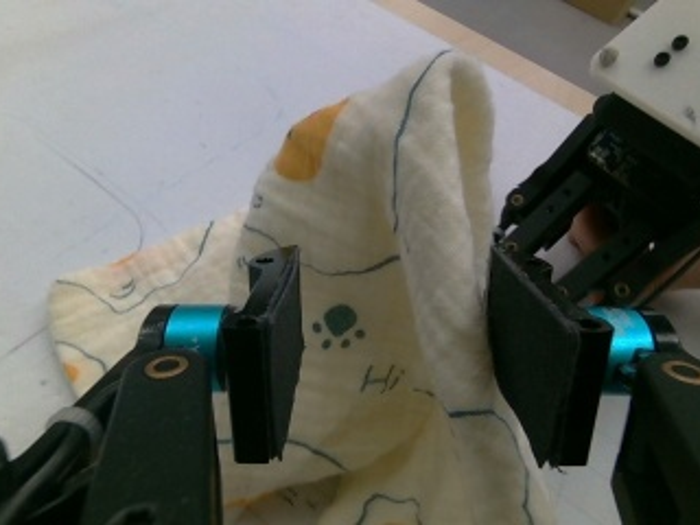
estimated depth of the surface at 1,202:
0.211 meters
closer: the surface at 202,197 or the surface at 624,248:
The surface at 624,248
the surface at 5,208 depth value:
0.210 meters
